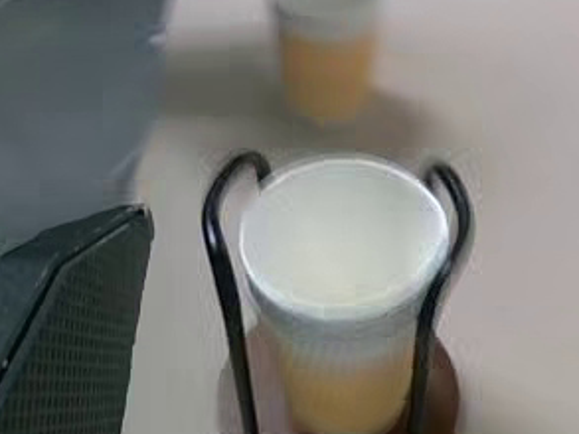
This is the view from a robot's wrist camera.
Question: How much more depth does the spot at [455, 123] have than the spot at [346, 399]? Roughly is fine.
Answer: Roughly 16 cm.

Question: Between the spot at [455, 123] and the spot at [386, 129], what's the distance? Roughly is fine.
Answer: Roughly 4 cm.

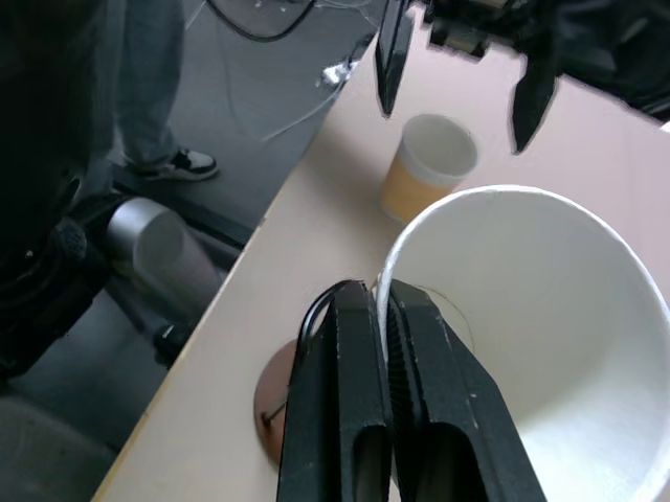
Question: How much more depth does the spot at [501, 39] have than the spot at [437, 391]? Roughly is fine.
Answer: Roughly 17 cm.

Question: Between the spot at [295, 168] and the spot at [501, 39], what's the distance? Roughly is fine.
Answer: Roughly 22 cm.

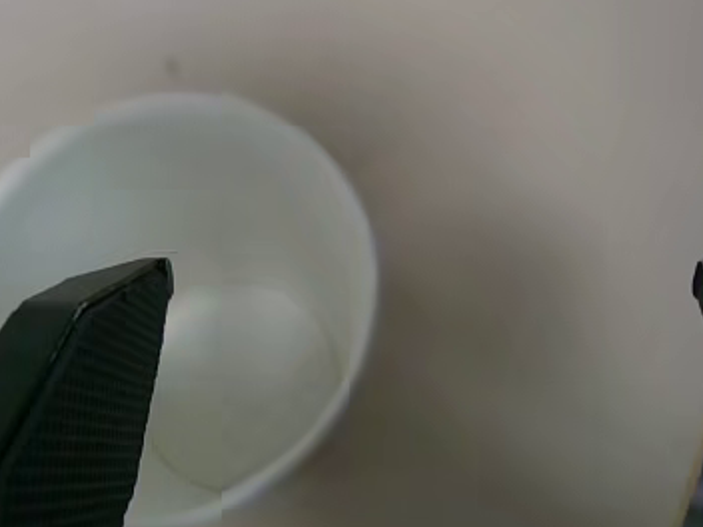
Question: Between the spot at [682, 460] and the spot at [502, 342], what's the distance? Roughly is fine.
Answer: Roughly 5 cm.

